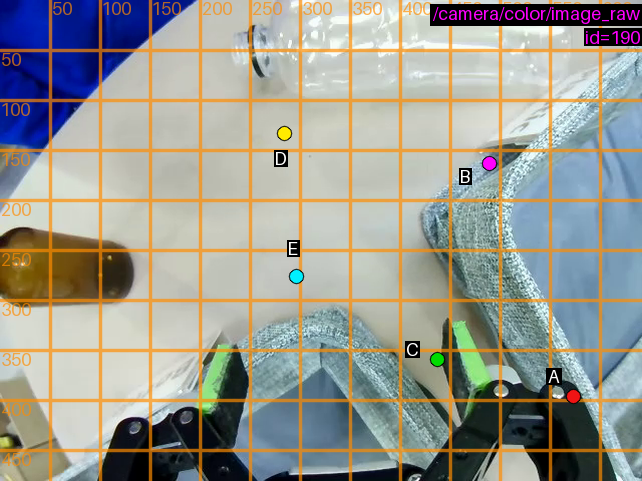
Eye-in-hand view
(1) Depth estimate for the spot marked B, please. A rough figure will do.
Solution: 9 inches
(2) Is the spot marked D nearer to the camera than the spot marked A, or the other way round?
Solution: the spot marked A
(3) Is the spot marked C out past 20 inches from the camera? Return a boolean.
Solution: false
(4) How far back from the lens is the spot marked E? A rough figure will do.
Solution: 10 inches
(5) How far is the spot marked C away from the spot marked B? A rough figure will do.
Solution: 6 inches
